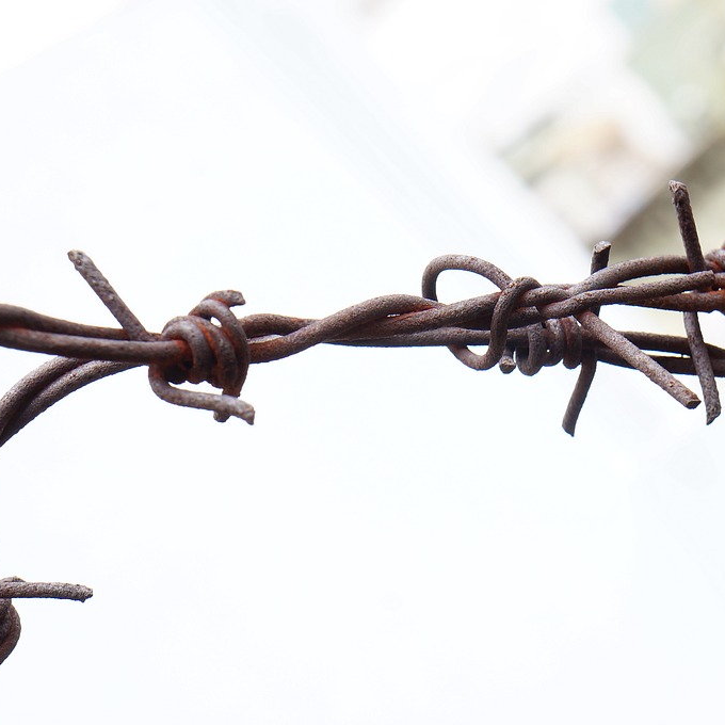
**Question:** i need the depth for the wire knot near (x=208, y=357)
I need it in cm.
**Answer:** roughly 16.3cm

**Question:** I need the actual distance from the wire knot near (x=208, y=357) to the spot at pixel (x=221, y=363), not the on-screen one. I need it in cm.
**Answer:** roughly 0.2cm

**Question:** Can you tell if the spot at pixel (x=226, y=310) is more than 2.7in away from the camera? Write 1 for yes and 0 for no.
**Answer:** 1

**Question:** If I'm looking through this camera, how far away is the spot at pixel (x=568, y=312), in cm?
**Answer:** roughly 18.2cm

